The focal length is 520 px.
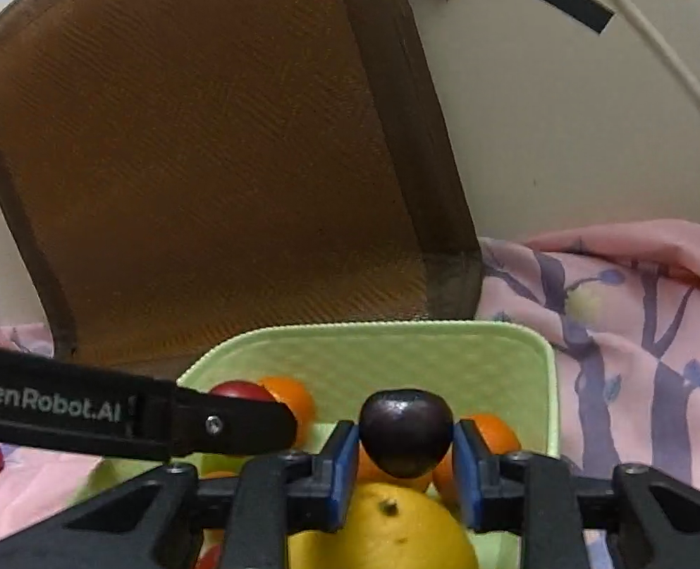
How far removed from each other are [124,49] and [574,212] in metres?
0.32

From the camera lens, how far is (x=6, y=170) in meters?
0.38

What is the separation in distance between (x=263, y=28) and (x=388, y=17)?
0.08 metres

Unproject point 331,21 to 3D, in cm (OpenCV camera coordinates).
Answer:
(-1.4, -15.4, 28.2)

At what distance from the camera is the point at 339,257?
1.131 feet

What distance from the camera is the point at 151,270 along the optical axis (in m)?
0.38

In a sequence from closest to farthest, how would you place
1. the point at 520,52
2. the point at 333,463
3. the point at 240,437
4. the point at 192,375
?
the point at 333,463 < the point at 240,437 < the point at 192,375 < the point at 520,52

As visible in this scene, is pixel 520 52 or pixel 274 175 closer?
pixel 520 52

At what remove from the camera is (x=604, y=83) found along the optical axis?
28.3 cm

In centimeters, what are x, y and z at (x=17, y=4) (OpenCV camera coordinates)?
(-27.1, -22.5, 31.5)

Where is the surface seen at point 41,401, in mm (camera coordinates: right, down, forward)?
(-62, 22, 90)

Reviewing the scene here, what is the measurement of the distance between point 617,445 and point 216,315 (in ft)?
0.93

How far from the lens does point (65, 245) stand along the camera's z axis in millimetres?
398

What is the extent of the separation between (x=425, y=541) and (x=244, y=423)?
0.06m

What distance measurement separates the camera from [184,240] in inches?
14.38

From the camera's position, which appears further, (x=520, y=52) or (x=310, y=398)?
(x=520, y=52)

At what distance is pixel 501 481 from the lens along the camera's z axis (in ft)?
0.31

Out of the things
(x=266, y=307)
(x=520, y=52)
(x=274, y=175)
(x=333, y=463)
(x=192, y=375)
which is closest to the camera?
(x=333, y=463)

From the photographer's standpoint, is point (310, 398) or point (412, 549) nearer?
point (412, 549)

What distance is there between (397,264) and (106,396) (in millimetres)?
255

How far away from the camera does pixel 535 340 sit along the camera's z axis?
21.1cm

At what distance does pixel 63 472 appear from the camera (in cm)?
27.5

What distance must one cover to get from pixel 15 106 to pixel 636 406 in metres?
0.48
